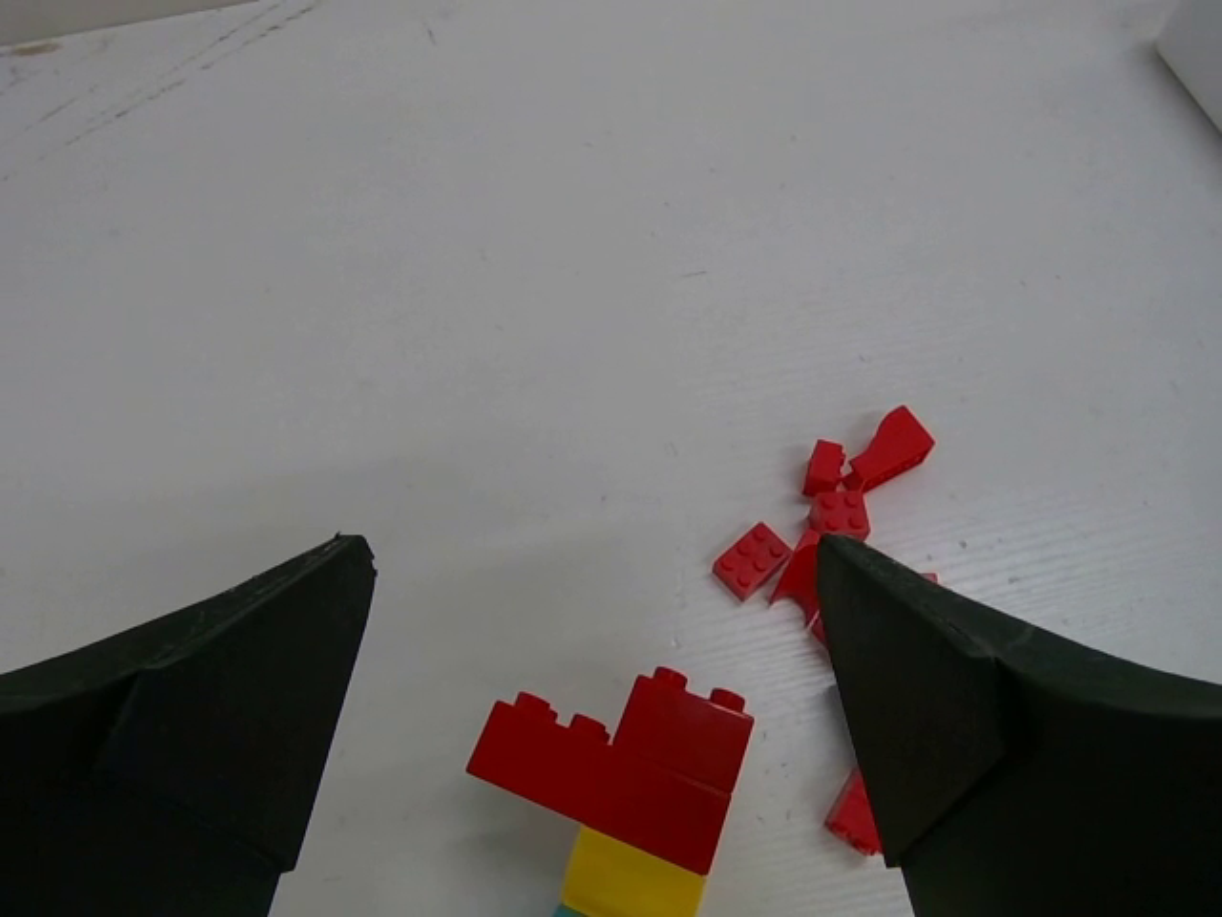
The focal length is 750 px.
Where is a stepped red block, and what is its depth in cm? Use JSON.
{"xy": [680, 730], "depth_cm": 18.5}
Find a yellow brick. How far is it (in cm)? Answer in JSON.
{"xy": [613, 879], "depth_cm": 17.4}
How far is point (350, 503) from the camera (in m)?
0.289
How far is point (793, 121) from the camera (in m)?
0.370
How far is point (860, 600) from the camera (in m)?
0.123
